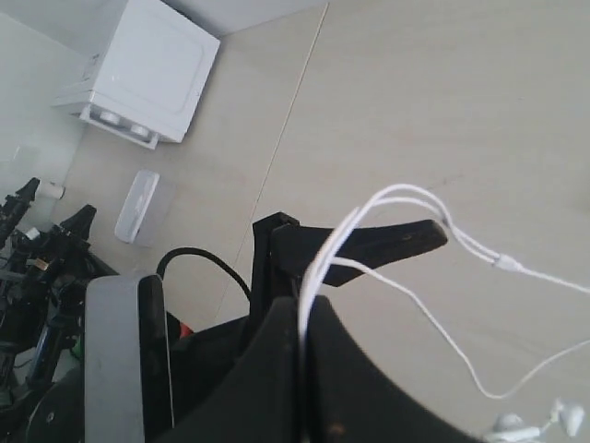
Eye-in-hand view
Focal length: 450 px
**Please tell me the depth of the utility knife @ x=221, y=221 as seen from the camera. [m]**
Utility knife not found

**Point to a white box, then give the depth in m.**
x=148, y=83, 1.105 m

